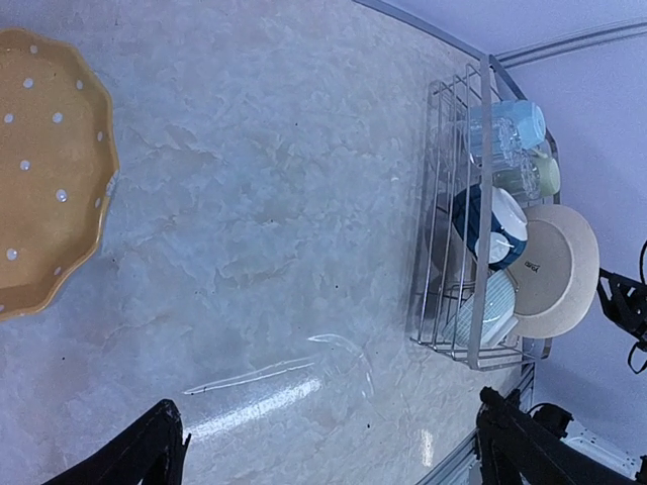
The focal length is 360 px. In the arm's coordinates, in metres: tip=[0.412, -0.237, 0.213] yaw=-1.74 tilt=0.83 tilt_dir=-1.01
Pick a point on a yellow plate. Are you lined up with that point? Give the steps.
Yellow plate: at (59, 164)
Going straight down, the gripper lands at: (162, 324)
Offset right in the image ≈ -0.082 m
Offset up in the image ≈ 0.111 m
Image right, in the arm's axes = (cos(yaw), sin(yaw)) = (cos(-1.74), sin(-1.74)) = (-0.168, -0.986)
Image up, in the arm's axes = (-sin(yaw), cos(yaw)) = (0.986, -0.168)
Move = offset right × image right + offset up × image up = -0.082 × (-0.168, -0.986) + 0.111 × (0.986, -0.168) = (0.123, 0.062) m
Goal = tip + move = (0.412, -0.237) + (0.123, 0.062) = (0.535, -0.175) m
Distance to move = √(0.123² + 0.062²) = 0.138 m
Lined up (within 0.02 m)? 0.138 ≥ 0.02, so no
